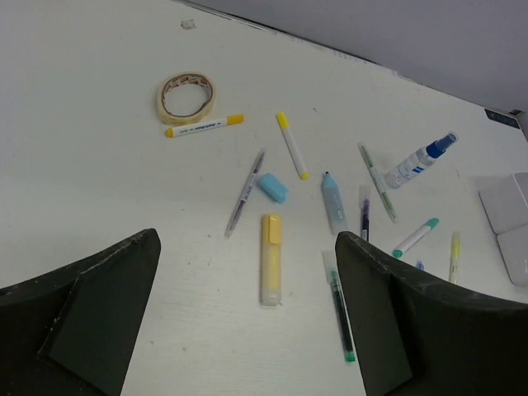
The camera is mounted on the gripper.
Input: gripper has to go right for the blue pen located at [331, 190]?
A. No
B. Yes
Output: B. Yes
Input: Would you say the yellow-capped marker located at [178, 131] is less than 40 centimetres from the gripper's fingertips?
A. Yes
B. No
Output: A. Yes
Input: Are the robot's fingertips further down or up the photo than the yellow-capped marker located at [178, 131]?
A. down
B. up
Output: A. down
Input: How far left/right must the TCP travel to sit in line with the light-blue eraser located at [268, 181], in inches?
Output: right by 0.7 inches
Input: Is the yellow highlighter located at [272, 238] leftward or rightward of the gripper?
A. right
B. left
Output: A. right
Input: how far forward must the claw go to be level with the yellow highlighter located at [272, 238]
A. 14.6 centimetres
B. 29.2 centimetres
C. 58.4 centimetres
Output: A. 14.6 centimetres
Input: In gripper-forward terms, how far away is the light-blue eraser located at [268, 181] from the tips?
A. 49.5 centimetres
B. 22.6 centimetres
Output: B. 22.6 centimetres
